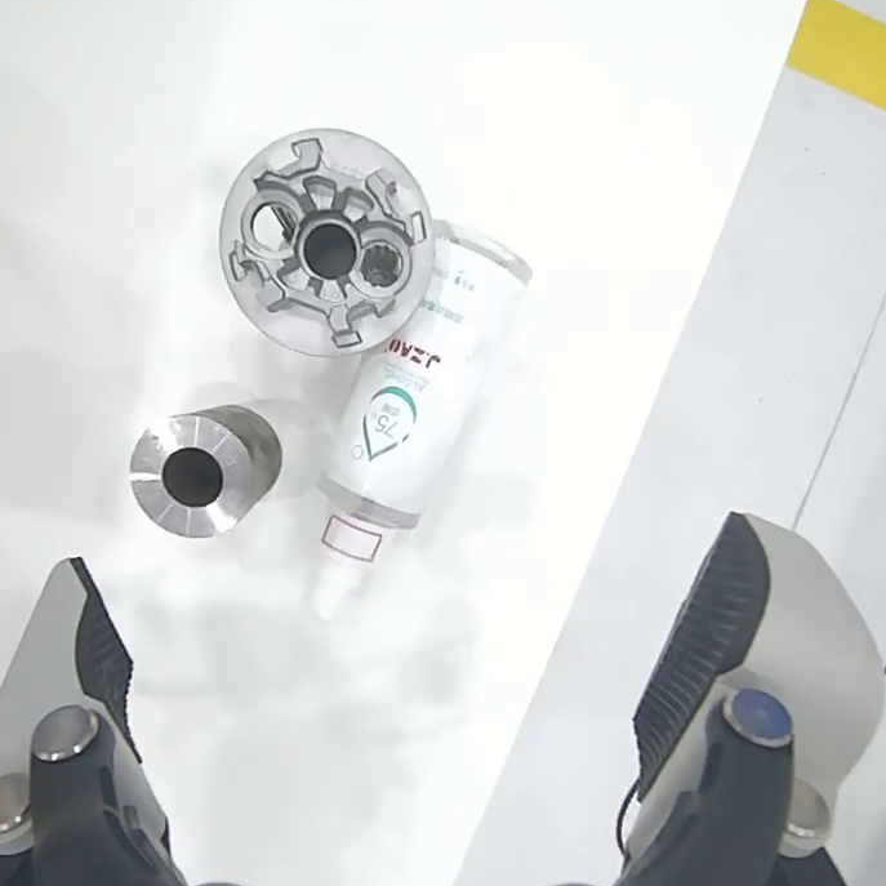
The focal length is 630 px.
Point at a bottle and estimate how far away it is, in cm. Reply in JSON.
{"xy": [421, 397], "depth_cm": 20.4}
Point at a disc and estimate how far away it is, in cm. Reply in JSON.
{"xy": [330, 249], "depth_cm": 17.0}
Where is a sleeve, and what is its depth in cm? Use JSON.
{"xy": [205, 464], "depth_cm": 19.5}
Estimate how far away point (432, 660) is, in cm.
25.8
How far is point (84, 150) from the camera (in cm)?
20.8
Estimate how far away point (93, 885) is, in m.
0.06
